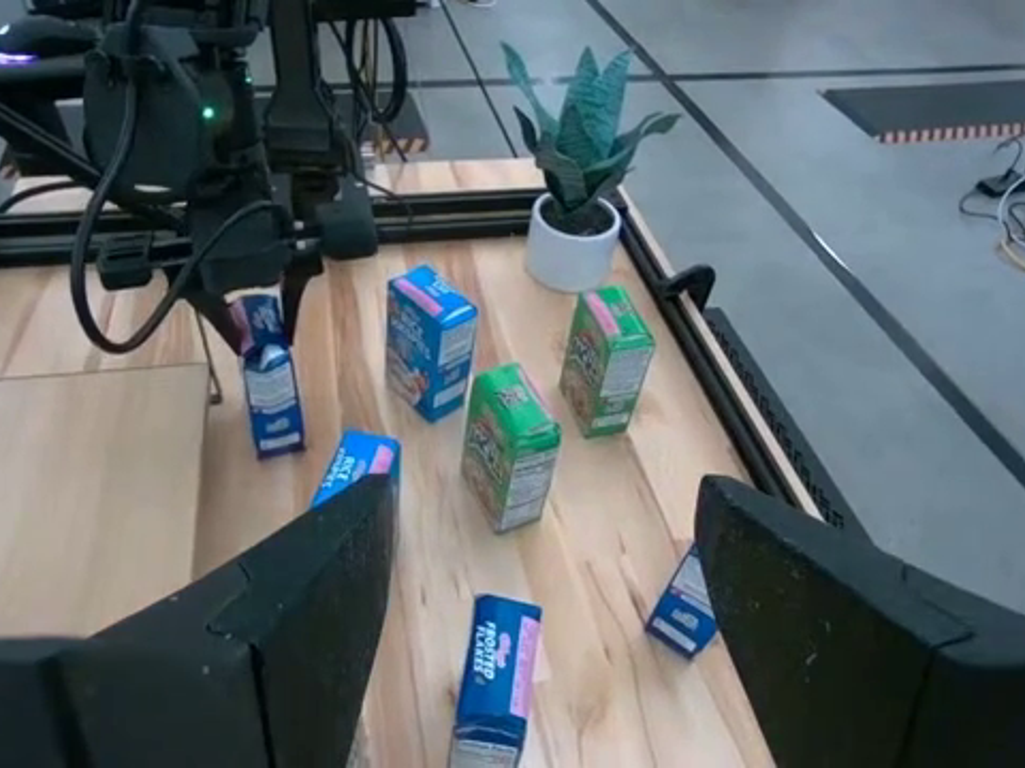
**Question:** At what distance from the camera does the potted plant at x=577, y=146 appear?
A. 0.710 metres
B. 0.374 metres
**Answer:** A. 0.710 metres

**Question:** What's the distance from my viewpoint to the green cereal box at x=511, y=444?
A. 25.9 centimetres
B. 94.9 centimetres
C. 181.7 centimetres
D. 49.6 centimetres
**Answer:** D. 49.6 centimetres

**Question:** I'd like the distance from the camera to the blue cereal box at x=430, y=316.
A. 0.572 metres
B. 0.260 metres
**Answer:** A. 0.572 metres

